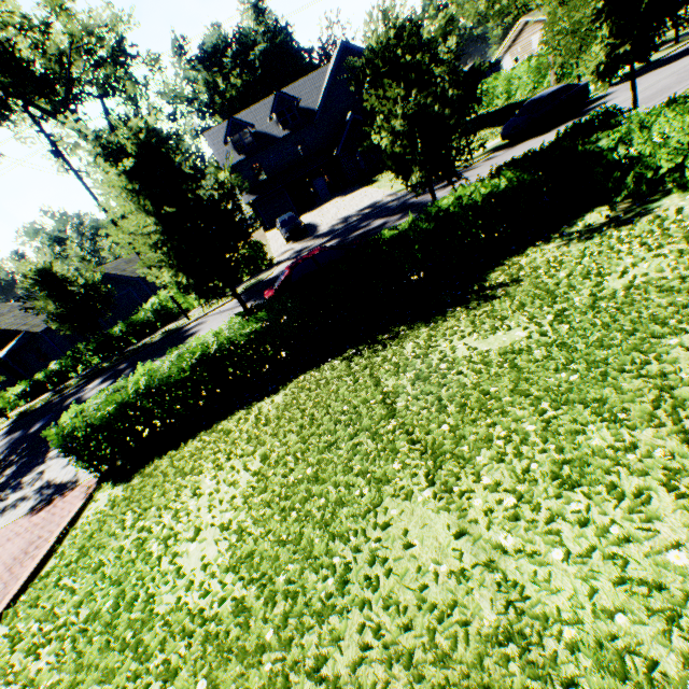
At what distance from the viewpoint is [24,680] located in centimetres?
394

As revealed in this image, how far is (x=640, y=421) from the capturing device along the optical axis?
119 inches

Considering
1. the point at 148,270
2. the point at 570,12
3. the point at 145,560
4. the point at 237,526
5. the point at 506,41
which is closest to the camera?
the point at 237,526

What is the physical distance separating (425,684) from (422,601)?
480 mm

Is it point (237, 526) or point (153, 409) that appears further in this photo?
point (153, 409)

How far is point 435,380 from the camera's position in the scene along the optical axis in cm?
492

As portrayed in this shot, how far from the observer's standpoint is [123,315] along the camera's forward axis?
32.2 m

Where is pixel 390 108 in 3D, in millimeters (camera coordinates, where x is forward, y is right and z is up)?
(8805, 1169, 6039)

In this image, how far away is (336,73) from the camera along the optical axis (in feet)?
108

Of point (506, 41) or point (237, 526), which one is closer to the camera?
point (237, 526)

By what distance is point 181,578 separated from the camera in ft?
13.7

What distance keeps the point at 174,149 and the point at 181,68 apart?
76.6 metres

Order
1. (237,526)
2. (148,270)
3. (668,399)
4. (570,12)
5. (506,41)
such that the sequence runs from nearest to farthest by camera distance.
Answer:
(668,399) < (237,526) < (148,270) < (570,12) < (506,41)

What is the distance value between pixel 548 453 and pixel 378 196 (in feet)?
85.9

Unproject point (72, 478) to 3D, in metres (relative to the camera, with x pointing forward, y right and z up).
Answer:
(9.84, -7.77, -3.83)

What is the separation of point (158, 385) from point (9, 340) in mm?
33303

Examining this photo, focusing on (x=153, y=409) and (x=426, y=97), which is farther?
(x=426, y=97)

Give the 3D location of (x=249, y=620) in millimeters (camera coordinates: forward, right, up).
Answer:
(3211, -888, -2574)

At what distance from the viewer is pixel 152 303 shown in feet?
77.8

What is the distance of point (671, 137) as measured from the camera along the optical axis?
6266 millimetres

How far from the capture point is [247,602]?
3.35 metres

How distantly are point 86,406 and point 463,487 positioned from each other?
9641 mm

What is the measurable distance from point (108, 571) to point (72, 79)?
72.9 ft
